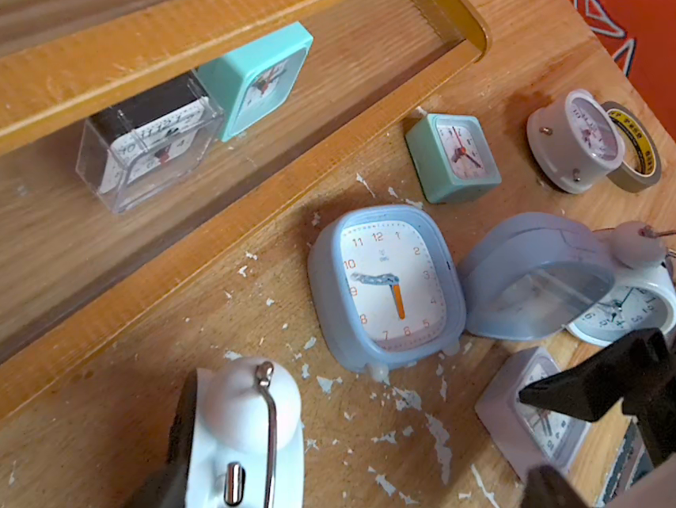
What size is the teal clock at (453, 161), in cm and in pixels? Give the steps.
Real size ≈ 6.8 cm
Edges: (437, 114), (467, 200)
Apparent size = sqrt((467 - 437)^2 + (200 - 114)^2) = 91 px
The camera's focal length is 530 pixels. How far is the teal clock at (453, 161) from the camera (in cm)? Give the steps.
Depth = focal length * real size / apparent size = 530 * 6.8 / 91 = 39.6 cm
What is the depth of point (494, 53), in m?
0.555
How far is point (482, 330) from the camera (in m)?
0.365
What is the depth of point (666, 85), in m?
0.757
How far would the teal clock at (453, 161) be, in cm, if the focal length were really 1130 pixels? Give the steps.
Depth = focal length * real size / apparent size = 1130 * 6.8 / 91 = 84.4 cm
